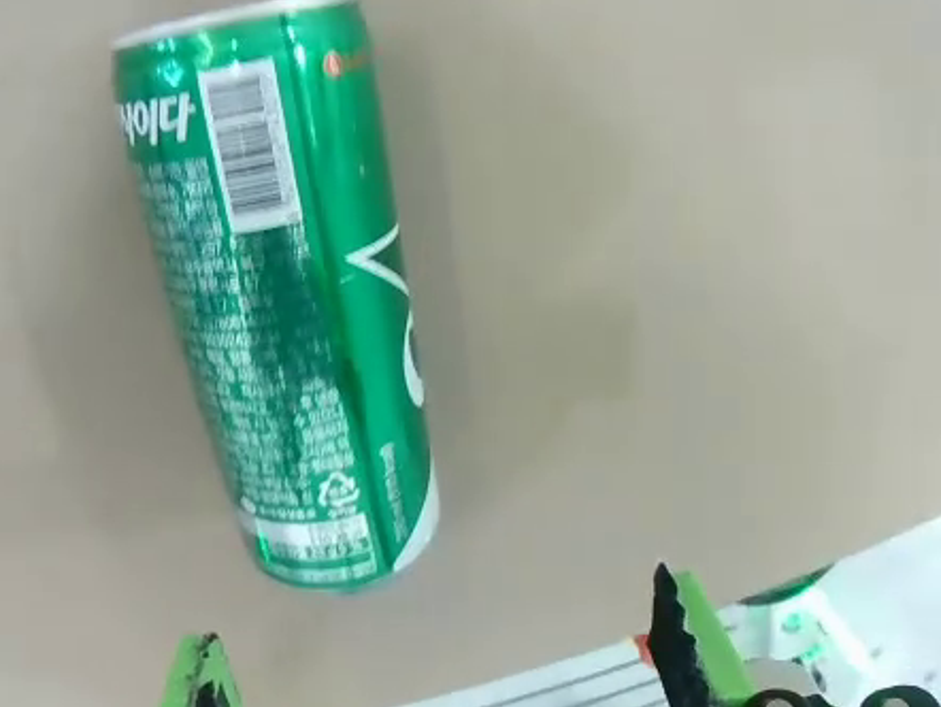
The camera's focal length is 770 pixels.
Across, is the green can at [284, 292] bigger than 10cm?
nope
What's the camera depth reading for the green can at [284, 292]?
14.3cm
